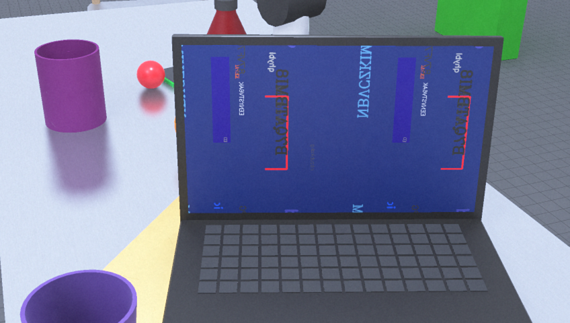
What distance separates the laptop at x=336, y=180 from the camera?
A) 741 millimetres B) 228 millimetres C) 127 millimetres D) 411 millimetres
A
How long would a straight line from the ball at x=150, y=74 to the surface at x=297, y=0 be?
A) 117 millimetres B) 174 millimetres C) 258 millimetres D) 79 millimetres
C
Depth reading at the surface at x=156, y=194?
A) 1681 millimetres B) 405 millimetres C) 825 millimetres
C
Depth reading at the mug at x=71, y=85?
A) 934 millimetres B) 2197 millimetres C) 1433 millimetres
A
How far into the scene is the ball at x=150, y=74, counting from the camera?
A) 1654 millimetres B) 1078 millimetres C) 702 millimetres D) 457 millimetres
B
